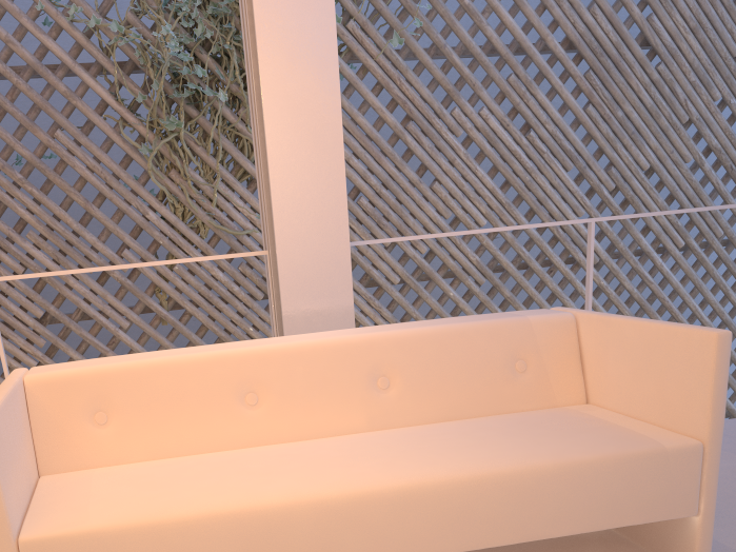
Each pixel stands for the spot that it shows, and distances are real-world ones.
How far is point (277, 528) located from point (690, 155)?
3408 millimetres

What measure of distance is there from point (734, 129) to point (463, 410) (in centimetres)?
449

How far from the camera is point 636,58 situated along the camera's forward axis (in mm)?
3972

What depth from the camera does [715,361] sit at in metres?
1.22

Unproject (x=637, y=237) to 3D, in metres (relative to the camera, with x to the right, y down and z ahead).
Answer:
(1.12, -0.13, 4.01)

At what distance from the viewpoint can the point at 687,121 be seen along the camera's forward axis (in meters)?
4.14

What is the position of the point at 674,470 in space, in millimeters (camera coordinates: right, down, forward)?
(426, 261, 1216)

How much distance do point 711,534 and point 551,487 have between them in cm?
27

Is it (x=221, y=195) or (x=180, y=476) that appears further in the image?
(x=221, y=195)

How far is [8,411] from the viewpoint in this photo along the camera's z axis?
116 cm

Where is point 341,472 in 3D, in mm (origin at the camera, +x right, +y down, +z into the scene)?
(-33, 253, 1161)

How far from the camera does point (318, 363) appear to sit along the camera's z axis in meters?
1.46

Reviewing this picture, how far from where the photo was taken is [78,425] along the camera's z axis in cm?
134

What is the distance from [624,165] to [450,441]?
2.90 metres

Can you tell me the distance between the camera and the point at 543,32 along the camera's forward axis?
3.80m

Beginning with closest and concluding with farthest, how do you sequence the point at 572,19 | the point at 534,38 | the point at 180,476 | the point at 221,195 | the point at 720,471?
the point at 180,476 → the point at 720,471 → the point at 221,195 → the point at 572,19 → the point at 534,38

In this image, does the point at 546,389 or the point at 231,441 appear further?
the point at 546,389

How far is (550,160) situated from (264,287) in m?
1.25

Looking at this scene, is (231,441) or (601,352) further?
(601,352)

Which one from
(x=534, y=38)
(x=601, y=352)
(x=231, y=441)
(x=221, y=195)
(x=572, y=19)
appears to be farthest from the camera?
(x=534, y=38)

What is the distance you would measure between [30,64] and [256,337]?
3.71ft

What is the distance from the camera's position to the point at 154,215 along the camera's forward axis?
327 cm

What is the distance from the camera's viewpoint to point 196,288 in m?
3.33
